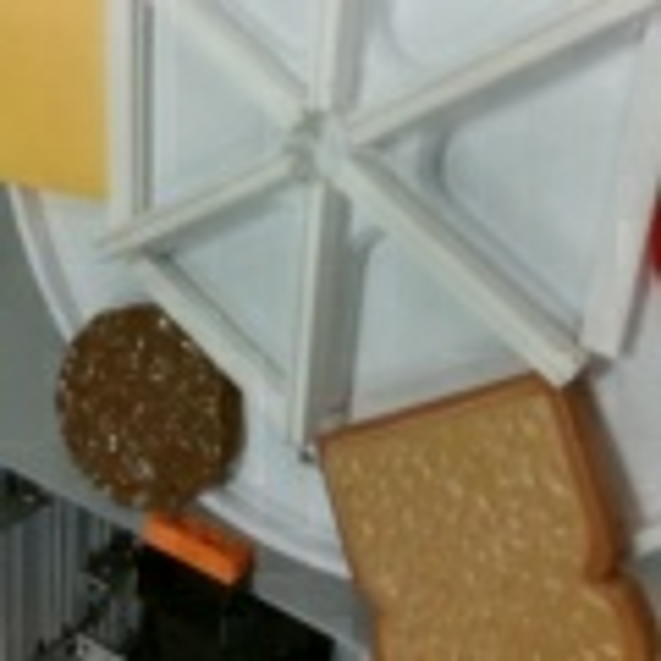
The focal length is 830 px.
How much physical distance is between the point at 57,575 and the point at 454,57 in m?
0.542

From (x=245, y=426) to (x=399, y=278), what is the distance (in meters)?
0.081

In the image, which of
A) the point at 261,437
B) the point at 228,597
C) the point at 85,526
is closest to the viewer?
the point at 261,437

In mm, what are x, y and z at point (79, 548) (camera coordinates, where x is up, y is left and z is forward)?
(-146, 212, 643)

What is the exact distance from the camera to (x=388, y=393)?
0.249m

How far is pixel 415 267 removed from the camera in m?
0.232

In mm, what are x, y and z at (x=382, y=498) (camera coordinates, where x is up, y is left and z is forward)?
(-41, -7, 240)

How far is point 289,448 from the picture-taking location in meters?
0.274

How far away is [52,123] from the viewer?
0.274 meters

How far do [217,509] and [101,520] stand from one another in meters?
0.407

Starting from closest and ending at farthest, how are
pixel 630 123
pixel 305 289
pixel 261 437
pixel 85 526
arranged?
pixel 630 123 → pixel 305 289 → pixel 261 437 → pixel 85 526

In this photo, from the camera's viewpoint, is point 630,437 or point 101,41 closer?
point 630,437

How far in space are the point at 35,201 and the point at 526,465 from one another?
0.194 m

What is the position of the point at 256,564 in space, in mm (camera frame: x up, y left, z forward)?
(-104, 51, 417)

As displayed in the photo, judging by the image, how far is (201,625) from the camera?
42.2 centimetres

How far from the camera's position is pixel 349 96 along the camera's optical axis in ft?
0.707

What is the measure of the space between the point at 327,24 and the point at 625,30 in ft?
0.233

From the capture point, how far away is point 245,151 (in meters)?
0.247

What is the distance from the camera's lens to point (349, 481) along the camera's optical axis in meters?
0.246

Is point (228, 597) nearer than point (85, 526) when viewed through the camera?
Yes

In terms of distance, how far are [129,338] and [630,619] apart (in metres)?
0.179

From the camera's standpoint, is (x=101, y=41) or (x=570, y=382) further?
(x=101, y=41)

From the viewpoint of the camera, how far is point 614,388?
0.215 meters
